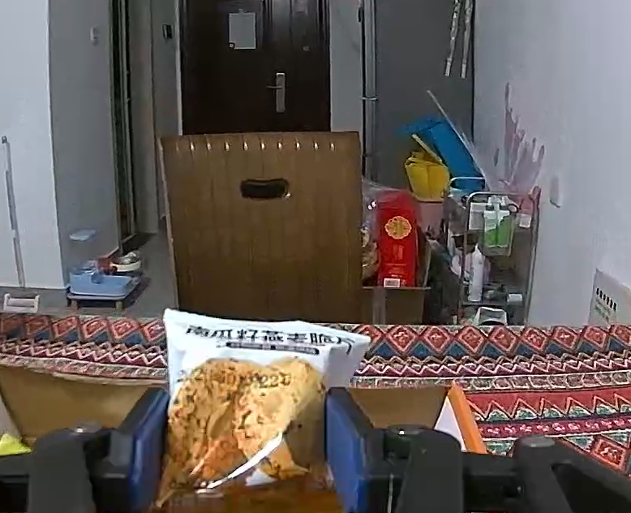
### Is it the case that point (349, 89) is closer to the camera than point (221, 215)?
no

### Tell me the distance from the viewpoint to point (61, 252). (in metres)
2.69

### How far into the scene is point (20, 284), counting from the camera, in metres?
2.71

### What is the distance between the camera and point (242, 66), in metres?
4.57

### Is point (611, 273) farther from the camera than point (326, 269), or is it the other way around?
point (611, 273)

